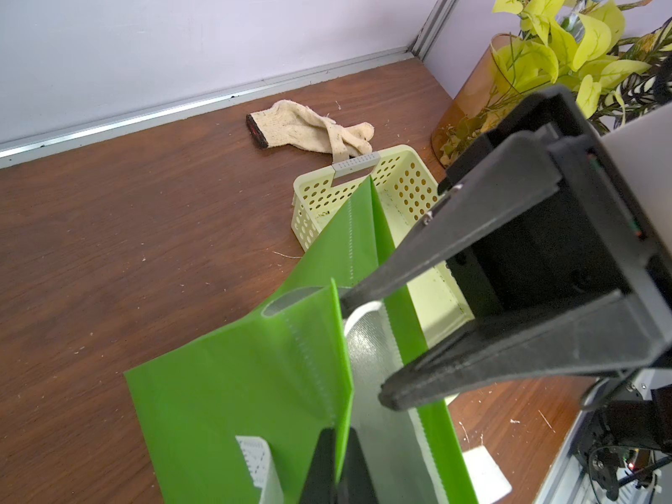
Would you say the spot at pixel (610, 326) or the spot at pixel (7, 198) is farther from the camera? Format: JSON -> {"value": "spot at pixel (7, 198)"}
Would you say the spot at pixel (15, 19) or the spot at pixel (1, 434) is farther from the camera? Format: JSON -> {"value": "spot at pixel (15, 19)"}
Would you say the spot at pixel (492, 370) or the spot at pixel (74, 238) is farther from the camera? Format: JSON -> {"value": "spot at pixel (74, 238)"}
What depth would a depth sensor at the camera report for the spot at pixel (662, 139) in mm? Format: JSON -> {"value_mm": 95}
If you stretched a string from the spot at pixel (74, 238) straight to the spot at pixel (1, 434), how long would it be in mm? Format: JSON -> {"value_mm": 190}
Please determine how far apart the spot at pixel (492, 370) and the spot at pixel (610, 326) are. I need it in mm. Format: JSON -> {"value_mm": 37}
